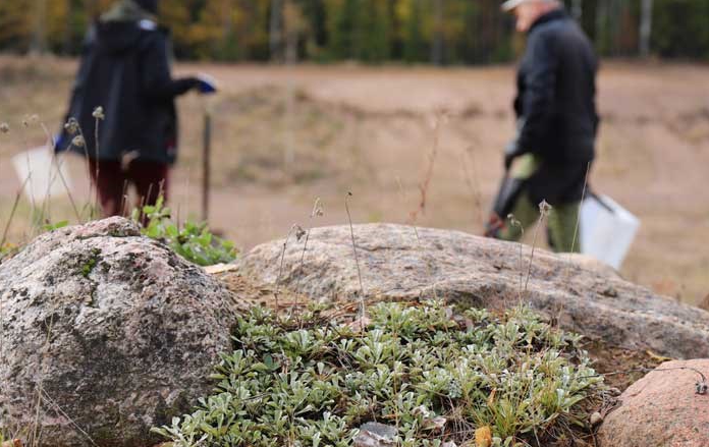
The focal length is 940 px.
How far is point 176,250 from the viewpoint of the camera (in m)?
3.78

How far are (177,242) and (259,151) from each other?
1908 centimetres

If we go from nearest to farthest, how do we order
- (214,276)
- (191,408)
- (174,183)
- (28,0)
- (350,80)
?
(191,408) → (214,276) → (174,183) → (350,80) → (28,0)

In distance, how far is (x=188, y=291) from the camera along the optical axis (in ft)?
9.61

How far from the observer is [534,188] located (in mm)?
6136

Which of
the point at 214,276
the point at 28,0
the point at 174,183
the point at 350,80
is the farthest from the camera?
the point at 28,0

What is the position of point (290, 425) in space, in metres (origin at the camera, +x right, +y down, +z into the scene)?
(-0.18, 0.58, 2.71)

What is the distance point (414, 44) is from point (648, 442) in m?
38.4

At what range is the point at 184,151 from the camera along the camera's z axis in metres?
22.3

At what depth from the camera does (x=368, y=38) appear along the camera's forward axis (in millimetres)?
39504

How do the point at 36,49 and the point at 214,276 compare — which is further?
the point at 36,49

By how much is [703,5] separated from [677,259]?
27.6 metres

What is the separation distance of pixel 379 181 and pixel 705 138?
11.0 metres

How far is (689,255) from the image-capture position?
15.1 metres

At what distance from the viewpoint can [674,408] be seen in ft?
9.03

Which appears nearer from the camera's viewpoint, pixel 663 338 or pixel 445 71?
pixel 663 338

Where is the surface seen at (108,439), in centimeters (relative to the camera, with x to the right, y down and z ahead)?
(-71, 62, 273)

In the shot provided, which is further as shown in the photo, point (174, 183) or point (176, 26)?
point (176, 26)

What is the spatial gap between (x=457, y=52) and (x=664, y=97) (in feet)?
51.1

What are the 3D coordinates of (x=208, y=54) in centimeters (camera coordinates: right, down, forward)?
(-614, -711, 3922)

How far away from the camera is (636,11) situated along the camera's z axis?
3978cm

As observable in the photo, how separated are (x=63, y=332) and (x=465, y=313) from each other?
1.36 m

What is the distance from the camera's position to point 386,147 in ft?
80.0
